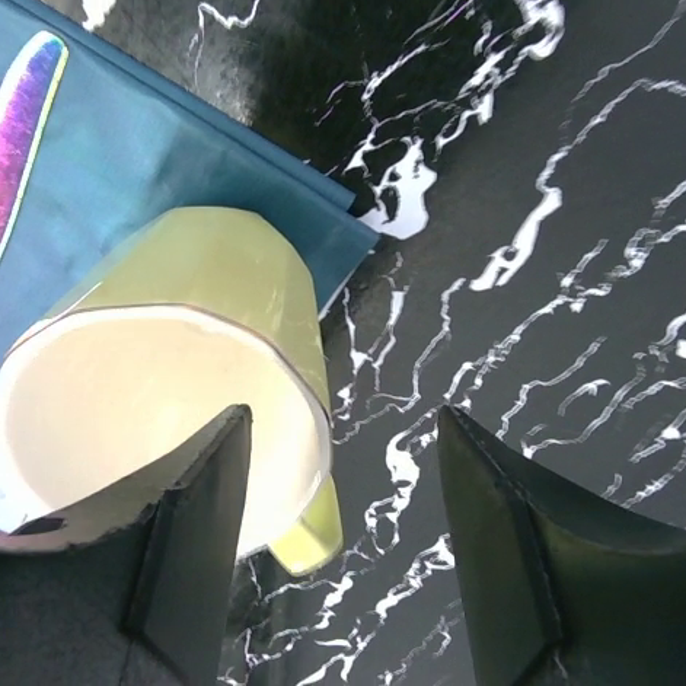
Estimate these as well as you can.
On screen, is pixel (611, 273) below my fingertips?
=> no
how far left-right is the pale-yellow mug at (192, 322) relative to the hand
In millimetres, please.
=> 32mm left
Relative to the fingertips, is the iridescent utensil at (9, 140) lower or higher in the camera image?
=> higher
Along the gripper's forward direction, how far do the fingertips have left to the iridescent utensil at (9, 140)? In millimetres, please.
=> ~110mm
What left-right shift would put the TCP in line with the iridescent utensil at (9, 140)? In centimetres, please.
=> 12.3cm left
